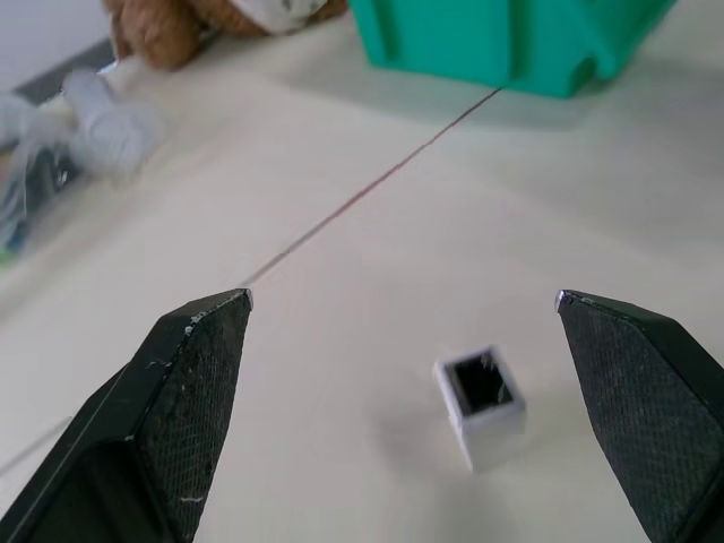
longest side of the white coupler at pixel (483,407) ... 29 mm.
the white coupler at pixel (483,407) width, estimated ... 20 mm.
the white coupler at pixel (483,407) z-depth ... 125 mm.
